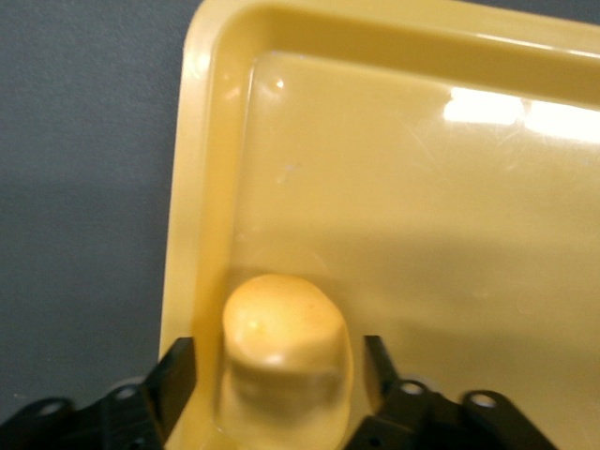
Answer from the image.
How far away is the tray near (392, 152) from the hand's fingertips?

approx. 11.8 cm

